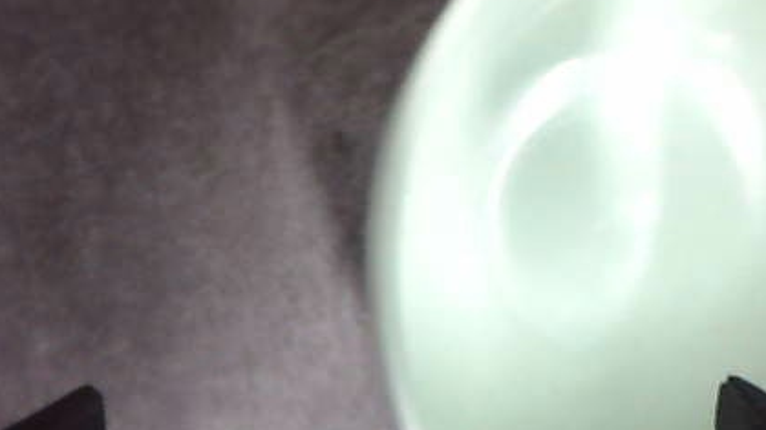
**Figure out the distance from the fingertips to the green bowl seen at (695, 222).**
approx. 9.5 cm

